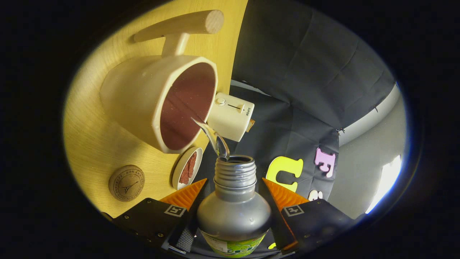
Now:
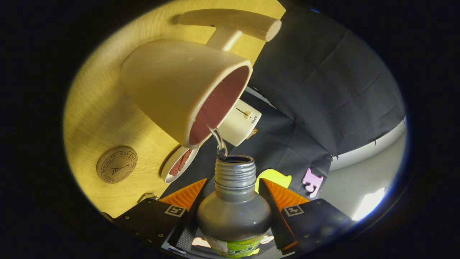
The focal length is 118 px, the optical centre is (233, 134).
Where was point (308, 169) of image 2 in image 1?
[317, 149]
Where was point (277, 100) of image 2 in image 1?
[268, 87]
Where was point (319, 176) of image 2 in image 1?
[330, 154]
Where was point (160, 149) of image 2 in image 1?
[164, 161]
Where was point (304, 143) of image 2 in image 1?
[307, 124]
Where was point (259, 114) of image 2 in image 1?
[252, 105]
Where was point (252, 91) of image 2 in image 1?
[241, 84]
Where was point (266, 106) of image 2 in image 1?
[259, 95]
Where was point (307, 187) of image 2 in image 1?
[322, 168]
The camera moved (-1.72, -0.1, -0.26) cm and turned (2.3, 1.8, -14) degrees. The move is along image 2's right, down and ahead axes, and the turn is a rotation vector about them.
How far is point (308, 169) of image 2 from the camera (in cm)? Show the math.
Match in image 1: (317, 149)
Lens distortion: too large to triangulate
Depth by eye ~ 90.9 cm
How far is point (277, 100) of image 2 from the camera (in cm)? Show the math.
Match in image 1: (268, 87)
Lens distortion: too large to triangulate
Depth by eye ~ 100.9 cm
